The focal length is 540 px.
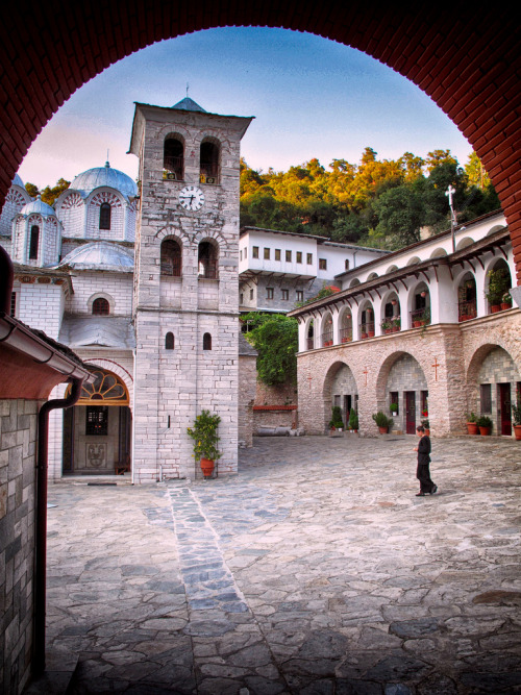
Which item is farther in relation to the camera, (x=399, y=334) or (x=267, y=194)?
(x=267, y=194)

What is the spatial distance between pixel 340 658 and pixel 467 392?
18.4 m

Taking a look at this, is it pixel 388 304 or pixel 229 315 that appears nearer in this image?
pixel 229 315

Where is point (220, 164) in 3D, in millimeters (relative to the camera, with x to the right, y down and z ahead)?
(-1344, -6145, 18188)

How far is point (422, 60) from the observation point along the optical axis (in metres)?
4.18

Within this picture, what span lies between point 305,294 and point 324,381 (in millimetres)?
14270

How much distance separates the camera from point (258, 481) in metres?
15.5

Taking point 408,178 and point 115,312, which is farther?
point 408,178

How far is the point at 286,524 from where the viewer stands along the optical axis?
1009 centimetres

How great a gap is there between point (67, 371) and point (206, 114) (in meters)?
15.9

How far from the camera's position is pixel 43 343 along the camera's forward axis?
135 inches

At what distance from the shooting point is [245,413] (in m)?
25.9

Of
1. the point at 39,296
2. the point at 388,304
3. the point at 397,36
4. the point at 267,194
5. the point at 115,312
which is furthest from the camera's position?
the point at 267,194

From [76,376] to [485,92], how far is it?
158 inches

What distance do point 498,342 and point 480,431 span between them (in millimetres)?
3512

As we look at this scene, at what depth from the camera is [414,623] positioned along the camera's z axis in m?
5.46

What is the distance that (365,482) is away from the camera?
14.2 meters

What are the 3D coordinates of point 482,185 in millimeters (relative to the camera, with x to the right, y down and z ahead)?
(17443, -12664, 42562)

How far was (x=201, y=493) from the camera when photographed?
1419cm

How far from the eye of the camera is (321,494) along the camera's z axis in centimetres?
1304

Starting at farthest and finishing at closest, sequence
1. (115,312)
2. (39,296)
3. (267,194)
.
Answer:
1. (267,194)
2. (115,312)
3. (39,296)

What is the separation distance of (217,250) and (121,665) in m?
14.3

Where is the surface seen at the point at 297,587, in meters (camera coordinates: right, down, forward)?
(0.46, 2.96, 6.71)
